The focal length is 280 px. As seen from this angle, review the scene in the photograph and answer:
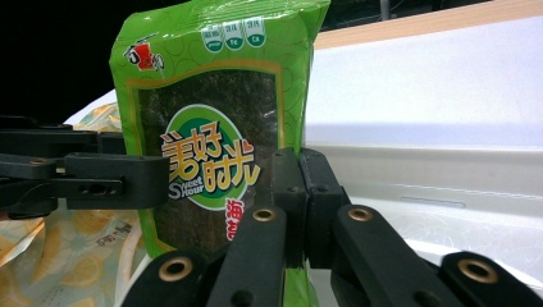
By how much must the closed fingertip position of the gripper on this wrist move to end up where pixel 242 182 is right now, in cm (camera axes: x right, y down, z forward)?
(-2.1, 0.6, 0.6)

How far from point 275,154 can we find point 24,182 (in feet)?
0.305

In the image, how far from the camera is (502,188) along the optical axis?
0.510 feet

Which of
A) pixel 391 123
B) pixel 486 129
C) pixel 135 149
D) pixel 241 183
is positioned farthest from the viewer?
pixel 391 123

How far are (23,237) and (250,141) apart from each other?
0.154 metres

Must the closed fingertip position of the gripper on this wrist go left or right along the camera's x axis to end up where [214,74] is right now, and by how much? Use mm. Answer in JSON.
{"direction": "left", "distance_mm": 31}

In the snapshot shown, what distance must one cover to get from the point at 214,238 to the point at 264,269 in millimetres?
87

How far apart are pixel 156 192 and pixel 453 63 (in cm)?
28.1

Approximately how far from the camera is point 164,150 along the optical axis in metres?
0.136

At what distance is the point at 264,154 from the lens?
11.2cm

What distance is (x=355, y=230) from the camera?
6.5 centimetres

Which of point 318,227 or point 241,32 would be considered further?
point 241,32

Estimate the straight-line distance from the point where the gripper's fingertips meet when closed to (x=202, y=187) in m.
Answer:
0.045

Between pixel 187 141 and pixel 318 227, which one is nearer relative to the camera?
pixel 318 227

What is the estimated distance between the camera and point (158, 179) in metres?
0.106

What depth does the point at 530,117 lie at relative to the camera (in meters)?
0.195

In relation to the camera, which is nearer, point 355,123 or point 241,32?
point 241,32

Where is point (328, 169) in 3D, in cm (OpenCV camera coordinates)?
(1.8, 0.5, 8.9)

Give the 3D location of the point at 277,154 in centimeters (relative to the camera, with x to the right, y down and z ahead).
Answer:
(0.2, 0.0, 10.0)

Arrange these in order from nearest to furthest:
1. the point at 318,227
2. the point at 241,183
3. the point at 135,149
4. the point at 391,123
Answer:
the point at 318,227
the point at 241,183
the point at 135,149
the point at 391,123

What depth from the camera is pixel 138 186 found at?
99 mm

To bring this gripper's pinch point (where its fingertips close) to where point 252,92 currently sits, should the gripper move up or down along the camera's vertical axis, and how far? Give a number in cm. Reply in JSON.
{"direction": "up", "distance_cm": 3.0}

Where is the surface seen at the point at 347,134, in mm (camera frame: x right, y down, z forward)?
(67, -16, 244)

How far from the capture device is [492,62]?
242mm

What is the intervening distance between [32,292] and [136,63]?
0.494 feet

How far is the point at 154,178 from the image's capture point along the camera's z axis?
0.104 metres
